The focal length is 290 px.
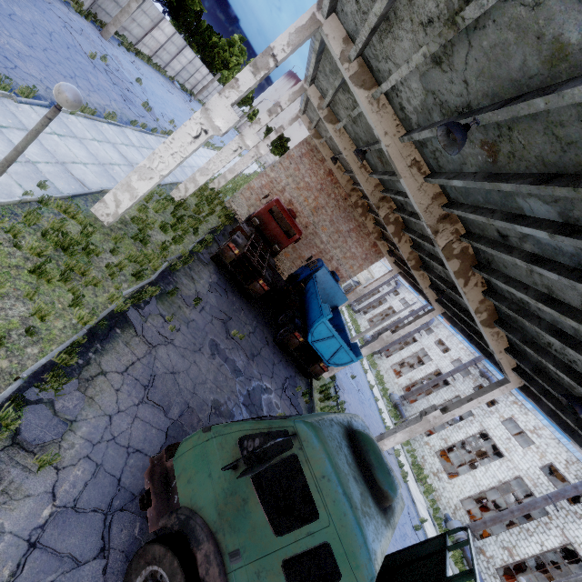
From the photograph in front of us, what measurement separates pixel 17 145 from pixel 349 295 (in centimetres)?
2139

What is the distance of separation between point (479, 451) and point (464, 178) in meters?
50.0

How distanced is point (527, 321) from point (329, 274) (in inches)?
448

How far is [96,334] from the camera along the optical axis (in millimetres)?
6180

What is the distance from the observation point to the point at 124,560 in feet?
14.2

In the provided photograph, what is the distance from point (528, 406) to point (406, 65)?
105 ft

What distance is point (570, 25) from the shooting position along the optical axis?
287cm

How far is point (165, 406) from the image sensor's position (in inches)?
259

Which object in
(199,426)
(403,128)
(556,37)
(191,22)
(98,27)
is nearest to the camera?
(556,37)

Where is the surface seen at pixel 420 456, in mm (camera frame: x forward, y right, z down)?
(28797, 12824, 16423)

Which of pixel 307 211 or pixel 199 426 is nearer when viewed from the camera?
pixel 199 426

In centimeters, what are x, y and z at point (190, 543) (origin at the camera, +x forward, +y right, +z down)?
(374, -129, 324)

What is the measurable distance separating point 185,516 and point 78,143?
446 inches

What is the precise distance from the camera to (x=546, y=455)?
23.1 meters

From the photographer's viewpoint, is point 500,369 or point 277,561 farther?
point 500,369

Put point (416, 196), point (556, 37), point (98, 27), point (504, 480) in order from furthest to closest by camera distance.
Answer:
point (504, 480)
point (98, 27)
point (416, 196)
point (556, 37)

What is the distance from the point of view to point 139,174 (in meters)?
7.93

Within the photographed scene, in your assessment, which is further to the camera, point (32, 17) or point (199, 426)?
point (32, 17)

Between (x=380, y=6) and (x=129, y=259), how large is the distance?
7535 mm

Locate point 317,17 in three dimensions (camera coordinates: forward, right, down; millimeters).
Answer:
(6680, 616, -6273)

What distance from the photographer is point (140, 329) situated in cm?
725

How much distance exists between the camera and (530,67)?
3520 mm

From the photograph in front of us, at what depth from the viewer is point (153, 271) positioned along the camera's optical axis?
9.16 m
